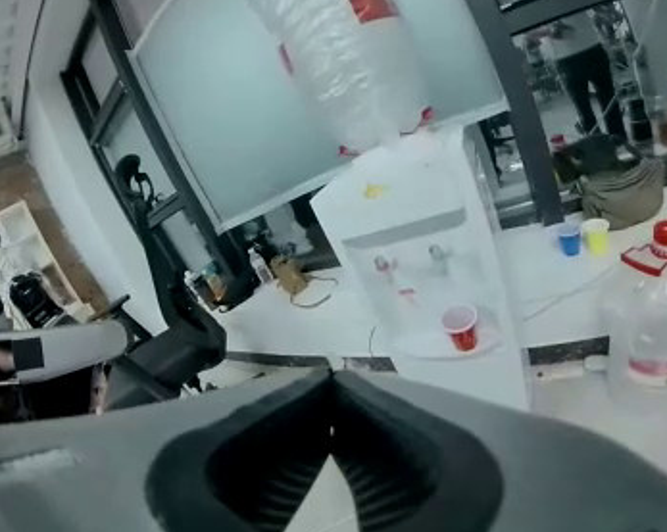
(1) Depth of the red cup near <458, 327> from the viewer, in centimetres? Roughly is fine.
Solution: 54 centimetres
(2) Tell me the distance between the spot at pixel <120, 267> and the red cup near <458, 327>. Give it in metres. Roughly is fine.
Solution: 2.43 metres
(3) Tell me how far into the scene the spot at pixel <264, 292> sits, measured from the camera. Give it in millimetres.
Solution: 1558 millimetres
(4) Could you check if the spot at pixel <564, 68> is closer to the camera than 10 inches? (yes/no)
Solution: no
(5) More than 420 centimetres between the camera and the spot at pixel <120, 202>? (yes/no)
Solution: no
